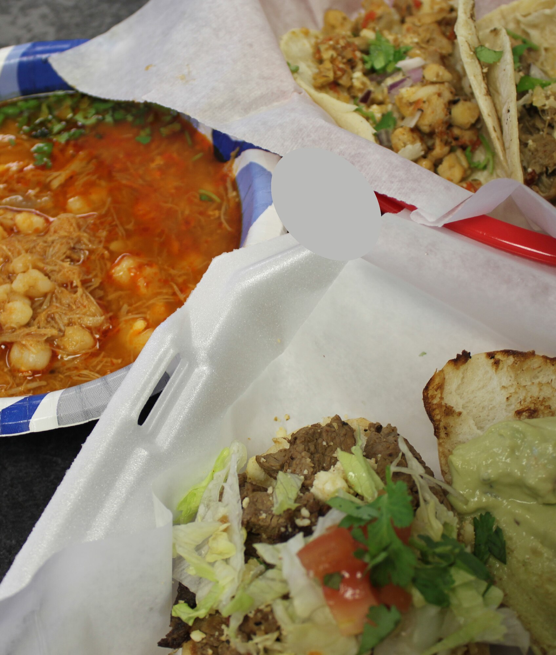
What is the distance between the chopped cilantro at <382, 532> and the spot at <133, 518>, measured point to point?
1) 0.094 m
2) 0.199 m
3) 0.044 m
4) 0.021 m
1
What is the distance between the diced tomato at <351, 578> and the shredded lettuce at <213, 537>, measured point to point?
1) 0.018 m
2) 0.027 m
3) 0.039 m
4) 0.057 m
4
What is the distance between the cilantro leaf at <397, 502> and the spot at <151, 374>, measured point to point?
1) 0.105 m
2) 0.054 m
1
